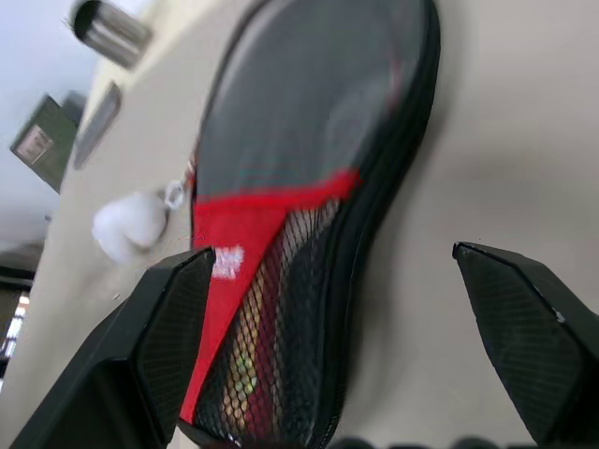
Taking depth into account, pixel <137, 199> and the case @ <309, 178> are 0.190 m apart.
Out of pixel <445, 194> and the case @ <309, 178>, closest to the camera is pixel <445, 194>.
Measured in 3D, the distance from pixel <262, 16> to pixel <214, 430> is 0.271 m.
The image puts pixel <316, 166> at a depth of 0.169 m.
